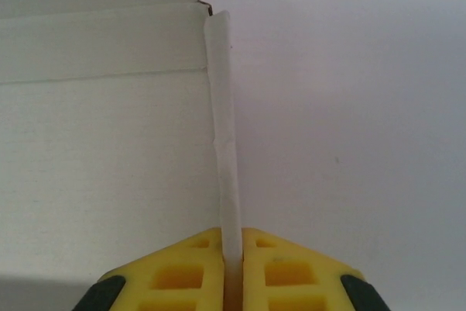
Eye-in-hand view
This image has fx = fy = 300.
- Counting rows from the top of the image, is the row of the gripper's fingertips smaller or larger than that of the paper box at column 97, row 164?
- larger
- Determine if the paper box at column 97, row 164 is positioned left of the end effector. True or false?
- true
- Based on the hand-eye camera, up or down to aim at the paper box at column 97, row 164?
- up
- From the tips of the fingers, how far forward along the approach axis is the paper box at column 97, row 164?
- 0.025 metres
